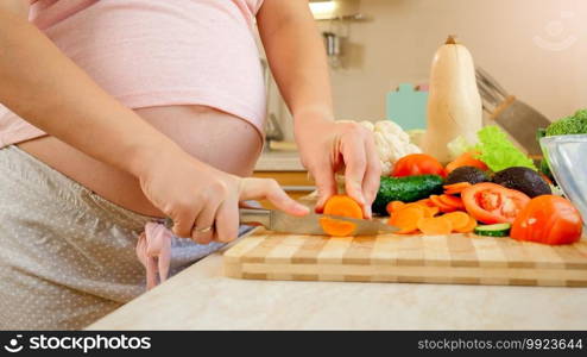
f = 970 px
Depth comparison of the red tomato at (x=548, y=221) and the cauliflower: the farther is the cauliflower.
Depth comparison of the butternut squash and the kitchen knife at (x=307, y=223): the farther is the butternut squash.
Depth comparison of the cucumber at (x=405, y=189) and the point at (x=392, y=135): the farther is the point at (x=392, y=135).
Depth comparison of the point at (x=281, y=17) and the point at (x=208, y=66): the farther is the point at (x=281, y=17).
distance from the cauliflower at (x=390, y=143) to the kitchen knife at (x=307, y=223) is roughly 0.4 m
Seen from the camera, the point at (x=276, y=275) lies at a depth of 1.0 m.
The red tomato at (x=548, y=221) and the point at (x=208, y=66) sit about 0.4 m from each other.
